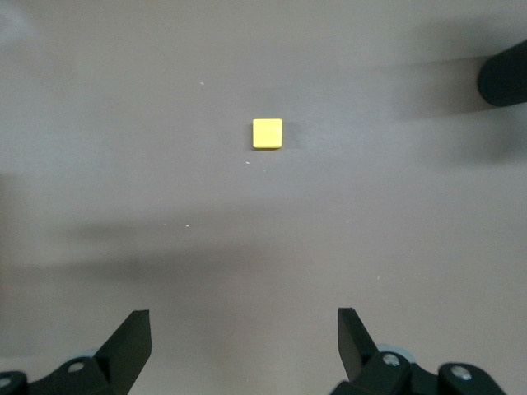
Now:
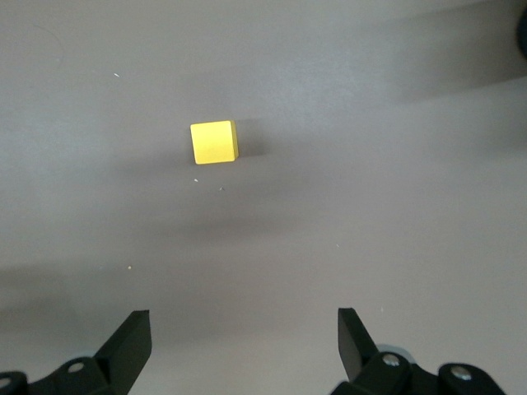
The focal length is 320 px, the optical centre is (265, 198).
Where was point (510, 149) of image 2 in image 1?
[475, 160]
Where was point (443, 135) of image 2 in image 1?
[428, 145]
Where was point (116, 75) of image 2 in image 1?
[202, 83]
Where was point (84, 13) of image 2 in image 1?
[187, 42]
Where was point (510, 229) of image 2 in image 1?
[477, 220]
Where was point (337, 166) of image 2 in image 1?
[351, 161]
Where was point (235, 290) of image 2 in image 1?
[266, 251]
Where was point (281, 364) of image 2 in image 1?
[295, 319]
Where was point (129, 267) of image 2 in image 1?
[187, 226]
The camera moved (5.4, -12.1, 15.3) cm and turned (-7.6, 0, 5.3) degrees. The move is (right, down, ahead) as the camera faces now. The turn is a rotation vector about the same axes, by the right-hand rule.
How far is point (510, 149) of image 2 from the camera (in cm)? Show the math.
In image 1: (475, 160)
Lens distortion: small
With the camera's turn undone = (475, 160) rotated by (7.6, 0, -5.3) degrees = (475, 96)
Parallax in y = 96 - 149 = -53 px
Pixels from centre = 96 - 198 = -102 px
Depth = (focal length * move down - pixels from centre * move ahead) / parallax = (320 * (-12.1) - (-102) * 15.3) / (-53) = (-3872 - (-1560.6)) / (-53) = -2311.4 / (-53) = 43.6 cm
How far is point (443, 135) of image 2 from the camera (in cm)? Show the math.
In image 1: (428, 145)
Lens distortion: small
With the camera's turn undone = (428, 145) rotated by (7.6, 0, -5.3) degrees = (426, 85)
Parallax in y = 85 - 135 = -50 px
Pixels from centre = 85 - 198 = -113 px
Depth = (focal length * move down - pixels from centre * move ahead) / parallax = (320 * (-12.1) - (-113) * 15.3) / (-50) = (-3872 - (-1728.9)) / (-50) = -2143.1 / (-50) = 42.9 cm
